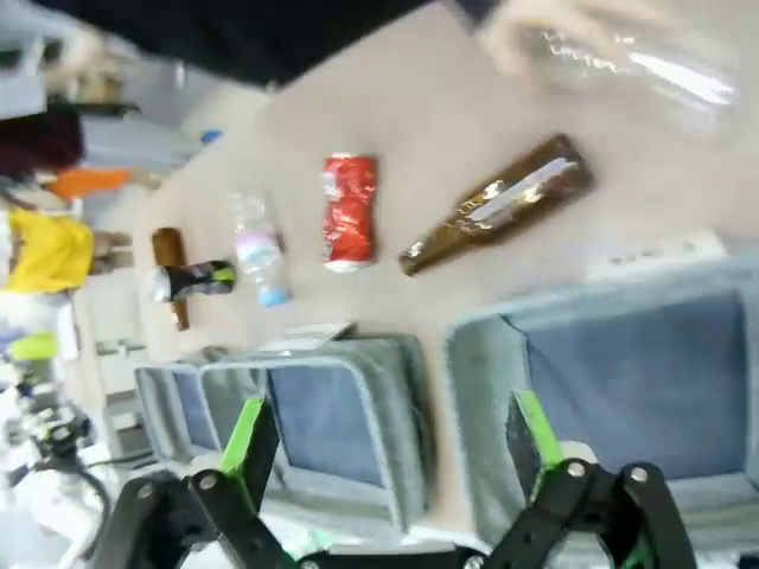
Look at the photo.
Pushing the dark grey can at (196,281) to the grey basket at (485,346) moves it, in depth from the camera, closer
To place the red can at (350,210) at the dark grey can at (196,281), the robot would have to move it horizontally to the left in the image.
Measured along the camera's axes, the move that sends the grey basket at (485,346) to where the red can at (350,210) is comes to 5.0 inches left, 5.4 inches up and 2.9 inches forward.
